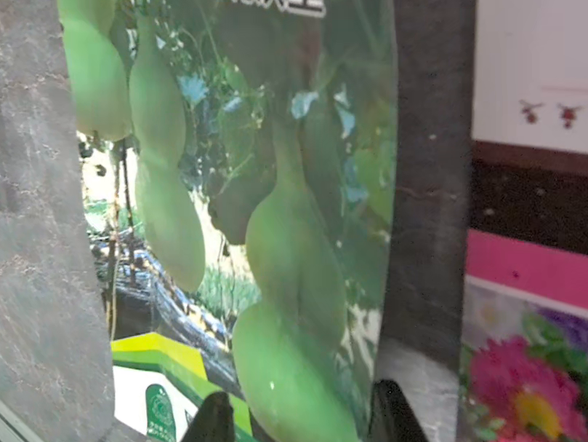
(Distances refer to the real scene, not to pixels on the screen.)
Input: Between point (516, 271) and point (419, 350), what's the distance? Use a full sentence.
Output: The straight-line distance between point (516, 271) and point (419, 350) is 3.0 centimetres.
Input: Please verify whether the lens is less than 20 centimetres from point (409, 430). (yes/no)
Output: yes
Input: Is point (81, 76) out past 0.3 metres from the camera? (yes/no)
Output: no
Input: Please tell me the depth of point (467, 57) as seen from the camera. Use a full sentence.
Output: The range from the camera to point (467, 57) is 8.0 centimetres.
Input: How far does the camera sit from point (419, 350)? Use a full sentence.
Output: Point (419, 350) lies at roughly 11.0 centimetres from the camera.
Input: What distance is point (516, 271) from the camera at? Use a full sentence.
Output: From the lens, point (516, 271) is about 8.9 centimetres away.
